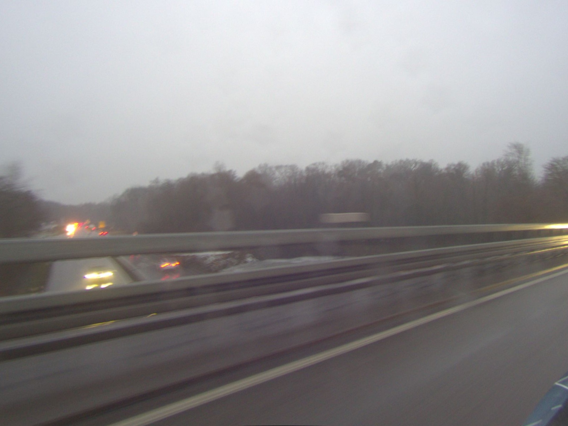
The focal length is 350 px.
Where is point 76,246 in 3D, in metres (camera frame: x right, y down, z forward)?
(-1.85, 0.29, 3.15)

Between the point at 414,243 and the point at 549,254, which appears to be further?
the point at 549,254

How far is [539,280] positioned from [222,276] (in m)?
38.0

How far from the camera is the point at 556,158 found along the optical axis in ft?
116

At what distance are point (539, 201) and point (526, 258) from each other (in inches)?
733

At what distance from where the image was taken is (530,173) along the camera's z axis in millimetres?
26288

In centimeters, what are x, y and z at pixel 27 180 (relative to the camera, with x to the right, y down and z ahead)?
(-3204, -386, 4382)

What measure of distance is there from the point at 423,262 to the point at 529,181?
84.0 ft

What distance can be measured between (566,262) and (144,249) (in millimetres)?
12580

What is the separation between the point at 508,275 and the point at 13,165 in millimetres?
52154

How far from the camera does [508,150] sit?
29.1 meters

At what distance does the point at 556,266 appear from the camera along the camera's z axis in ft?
32.7

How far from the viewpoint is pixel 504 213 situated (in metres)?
24.6

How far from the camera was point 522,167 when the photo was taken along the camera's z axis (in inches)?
1122

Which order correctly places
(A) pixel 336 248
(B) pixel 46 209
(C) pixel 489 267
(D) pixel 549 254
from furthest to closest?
(B) pixel 46 209, (D) pixel 549 254, (C) pixel 489 267, (A) pixel 336 248

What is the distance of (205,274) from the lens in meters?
44.0

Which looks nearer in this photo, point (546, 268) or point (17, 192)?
point (546, 268)

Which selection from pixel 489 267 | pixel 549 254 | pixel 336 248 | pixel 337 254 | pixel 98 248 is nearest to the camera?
pixel 98 248

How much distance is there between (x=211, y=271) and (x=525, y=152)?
36434mm

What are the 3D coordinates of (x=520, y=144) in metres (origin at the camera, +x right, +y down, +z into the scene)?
(19.46, -5.44, 28.95)

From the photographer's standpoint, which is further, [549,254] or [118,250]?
[549,254]

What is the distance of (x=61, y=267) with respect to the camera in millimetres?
4078

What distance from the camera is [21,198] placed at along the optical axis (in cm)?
4140
